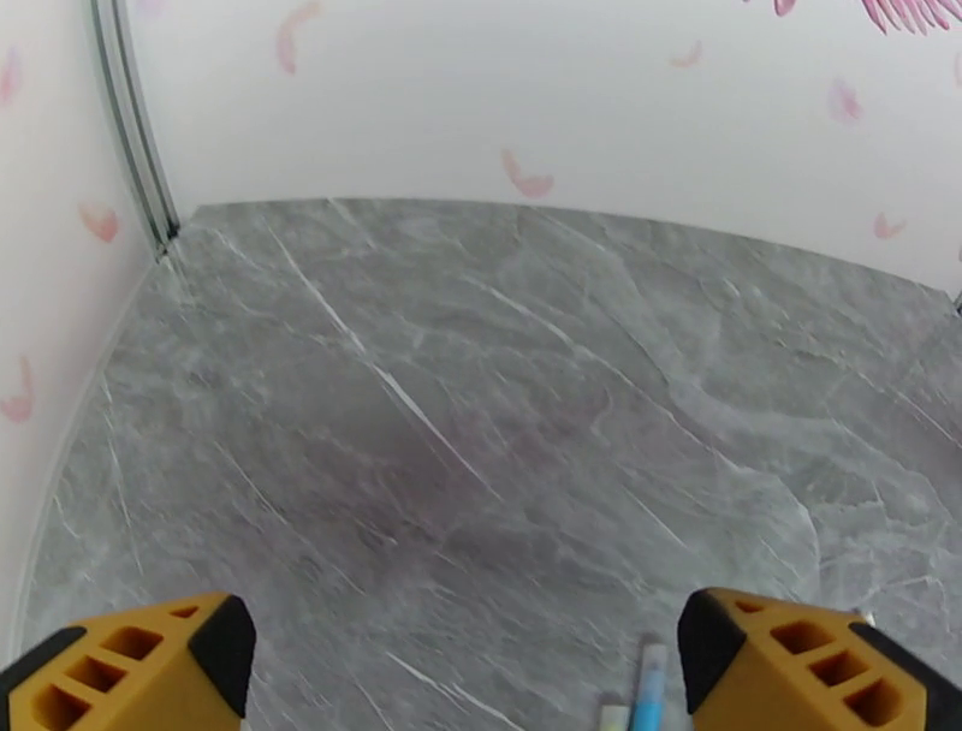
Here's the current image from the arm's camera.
the blue pen at pixel (648,687) sideways distance from gripper:
right: 0.10 meters
Image-frame vertical shift to point the fingers at the blue pen at pixel (648,687):
down
